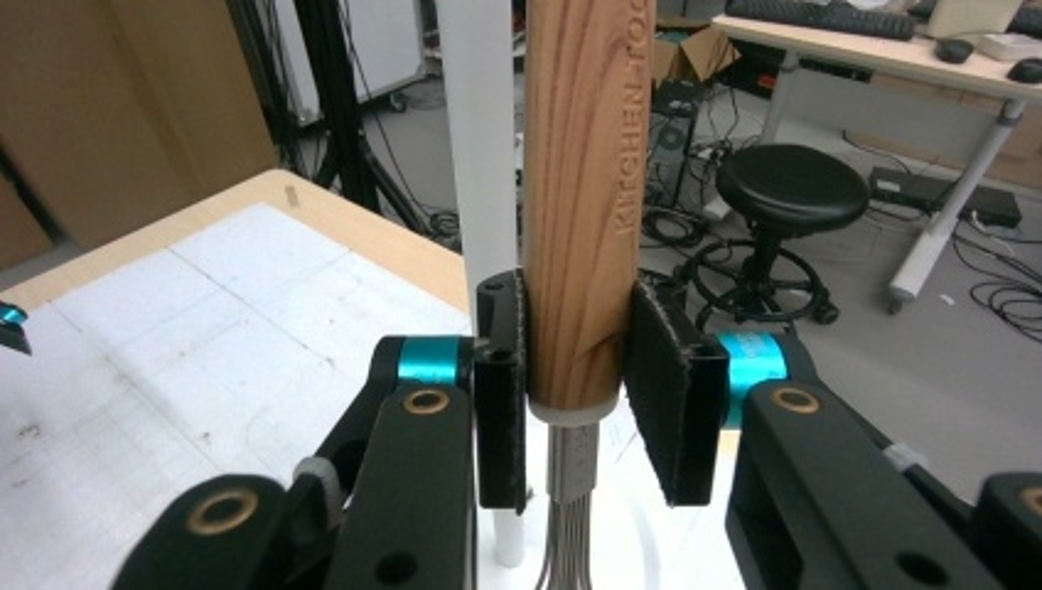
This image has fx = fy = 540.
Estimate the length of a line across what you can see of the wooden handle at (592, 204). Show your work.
Real size ≈ 2.0 cm
Opposite edges: (525, 203), (640, 206)
Size in pixels = √((640 - 525)² + (206 - 203)²) = 115 px
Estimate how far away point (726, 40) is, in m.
2.53
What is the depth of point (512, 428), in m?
0.08
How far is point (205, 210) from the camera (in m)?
0.74
